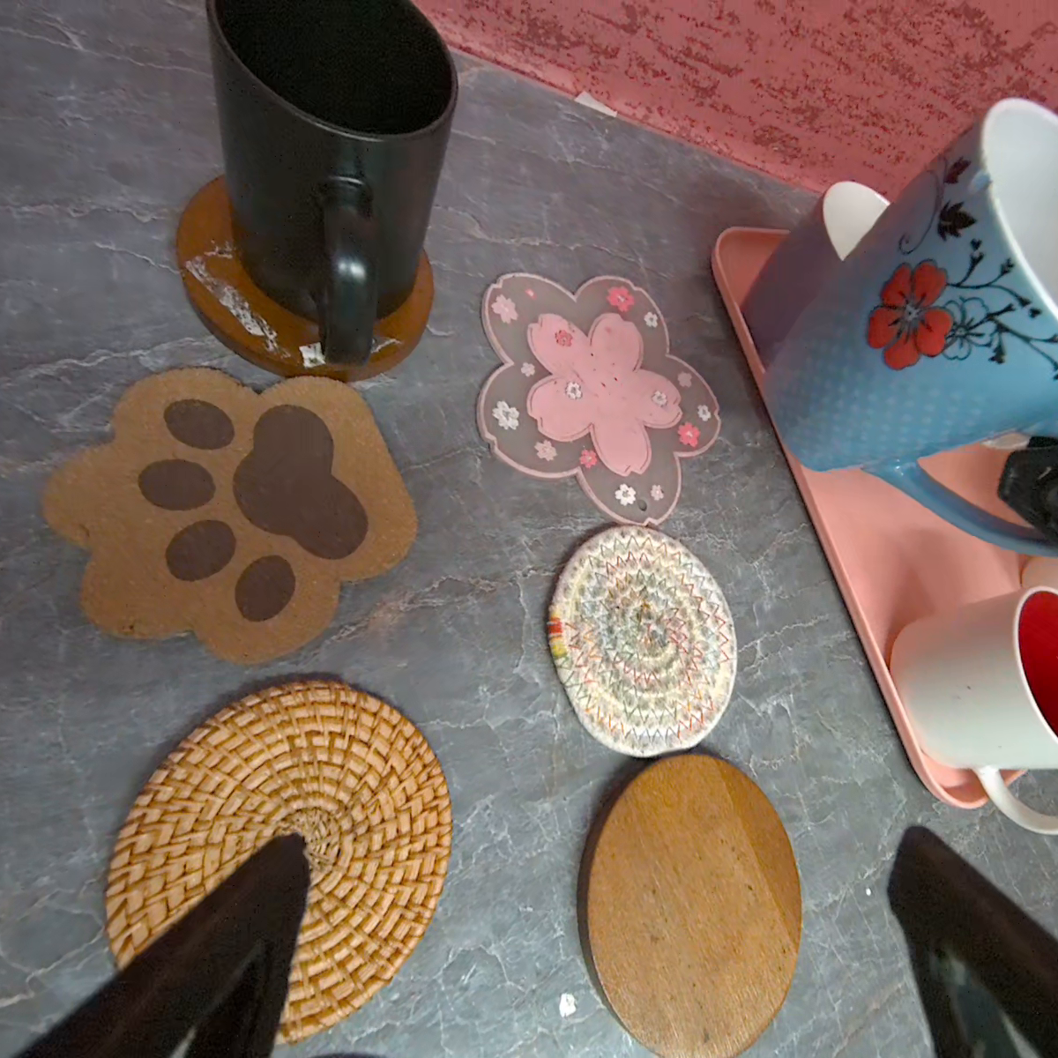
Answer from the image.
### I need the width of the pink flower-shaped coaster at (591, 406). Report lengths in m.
Around 0.144 metres across.

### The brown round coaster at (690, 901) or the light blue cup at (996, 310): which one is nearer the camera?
That's the light blue cup.

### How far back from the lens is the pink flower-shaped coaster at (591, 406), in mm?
334 millimetres from the camera.

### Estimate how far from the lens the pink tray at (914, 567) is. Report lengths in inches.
15.9 inches, roughly.

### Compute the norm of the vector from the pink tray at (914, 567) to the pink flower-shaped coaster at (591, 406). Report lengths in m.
approx 0.245 metres

